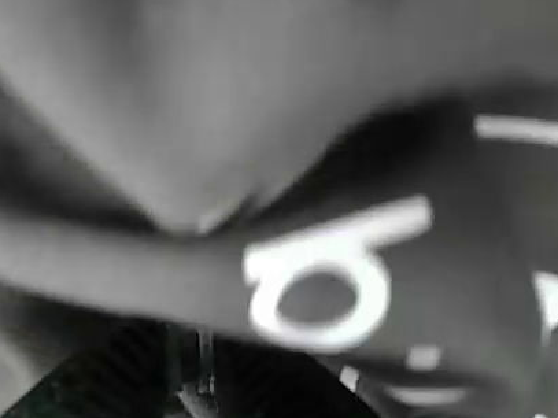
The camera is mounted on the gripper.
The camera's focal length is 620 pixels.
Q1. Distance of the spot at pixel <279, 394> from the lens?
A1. Roughly 10 cm.

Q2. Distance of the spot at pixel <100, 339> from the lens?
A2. Roughly 11 cm.

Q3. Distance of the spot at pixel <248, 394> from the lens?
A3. Roughly 10 cm.

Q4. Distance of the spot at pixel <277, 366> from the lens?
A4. Roughly 11 cm.

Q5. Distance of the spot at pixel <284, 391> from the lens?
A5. Roughly 10 cm.

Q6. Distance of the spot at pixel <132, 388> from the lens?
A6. Roughly 10 cm.

